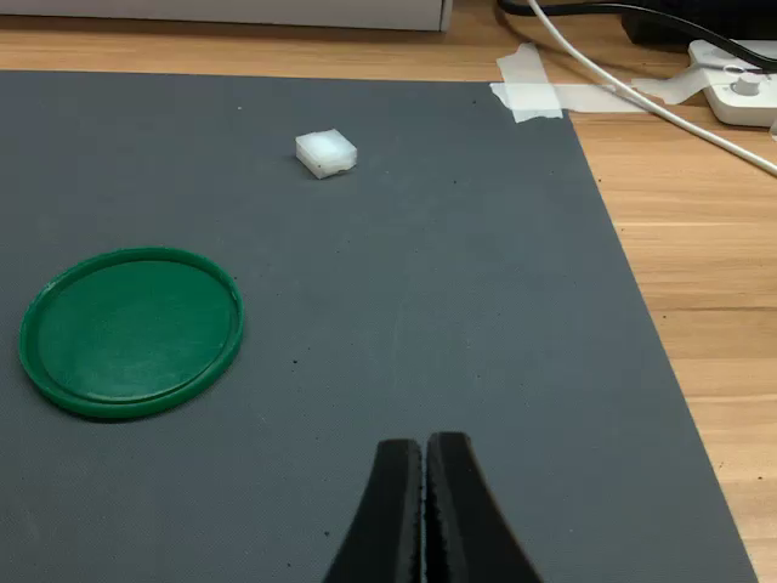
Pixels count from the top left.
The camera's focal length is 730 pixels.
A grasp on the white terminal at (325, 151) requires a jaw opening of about 3 centimetres.
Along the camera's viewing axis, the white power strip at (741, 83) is 43 centimetres out.
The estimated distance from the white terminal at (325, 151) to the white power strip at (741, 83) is 25 centimetres.
